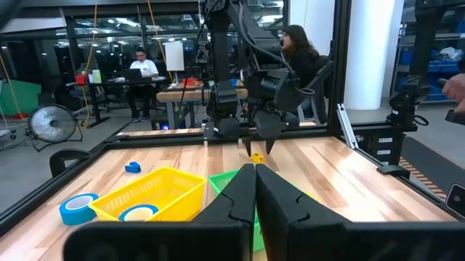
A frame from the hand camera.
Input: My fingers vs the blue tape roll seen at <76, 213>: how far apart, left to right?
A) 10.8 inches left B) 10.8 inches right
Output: A) 10.8 inches left
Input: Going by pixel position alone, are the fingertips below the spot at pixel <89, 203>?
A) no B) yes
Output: A) no
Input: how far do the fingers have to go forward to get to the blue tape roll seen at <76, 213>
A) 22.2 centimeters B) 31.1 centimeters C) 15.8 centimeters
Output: A) 22.2 centimeters
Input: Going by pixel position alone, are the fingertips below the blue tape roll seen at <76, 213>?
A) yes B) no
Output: B) no
